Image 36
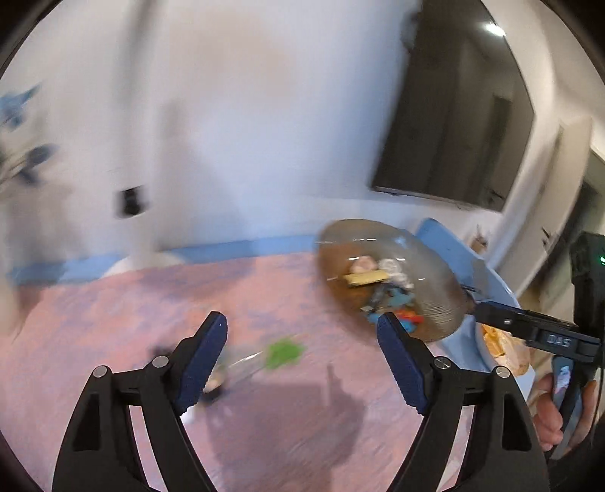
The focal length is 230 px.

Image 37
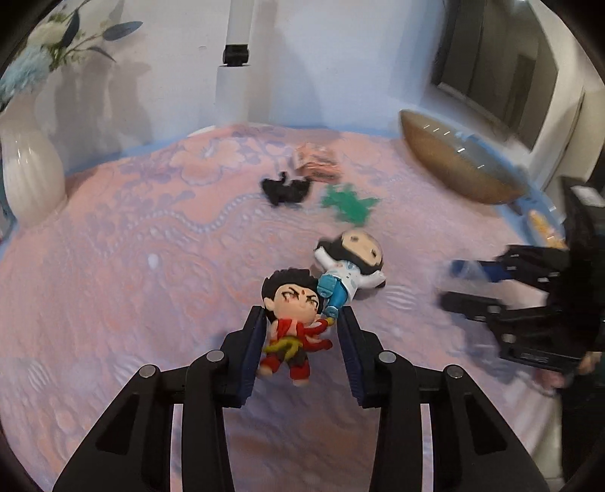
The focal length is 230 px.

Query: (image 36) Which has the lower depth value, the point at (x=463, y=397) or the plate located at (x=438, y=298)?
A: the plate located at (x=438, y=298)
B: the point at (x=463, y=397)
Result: B
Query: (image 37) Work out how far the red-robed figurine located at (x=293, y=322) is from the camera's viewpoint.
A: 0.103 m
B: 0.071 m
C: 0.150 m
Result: A
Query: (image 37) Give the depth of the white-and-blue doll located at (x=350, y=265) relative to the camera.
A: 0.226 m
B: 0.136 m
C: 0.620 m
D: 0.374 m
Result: B
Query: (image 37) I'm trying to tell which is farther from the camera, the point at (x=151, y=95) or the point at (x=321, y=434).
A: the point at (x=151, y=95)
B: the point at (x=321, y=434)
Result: A
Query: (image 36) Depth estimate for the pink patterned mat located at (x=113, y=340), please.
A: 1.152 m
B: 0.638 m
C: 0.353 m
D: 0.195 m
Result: D
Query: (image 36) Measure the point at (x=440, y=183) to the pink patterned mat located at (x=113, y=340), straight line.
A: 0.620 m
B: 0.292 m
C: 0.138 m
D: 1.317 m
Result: A
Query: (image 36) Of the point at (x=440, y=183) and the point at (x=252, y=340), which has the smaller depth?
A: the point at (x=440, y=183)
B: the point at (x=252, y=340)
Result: B
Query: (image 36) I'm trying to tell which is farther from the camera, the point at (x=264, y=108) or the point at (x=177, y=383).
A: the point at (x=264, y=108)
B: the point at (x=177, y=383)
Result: A
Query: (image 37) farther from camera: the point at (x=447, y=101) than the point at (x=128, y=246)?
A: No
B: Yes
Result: B
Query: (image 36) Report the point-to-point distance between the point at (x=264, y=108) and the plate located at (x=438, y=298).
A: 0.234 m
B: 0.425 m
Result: B
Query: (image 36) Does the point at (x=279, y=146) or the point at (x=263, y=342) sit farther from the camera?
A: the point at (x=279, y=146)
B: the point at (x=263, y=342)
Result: A
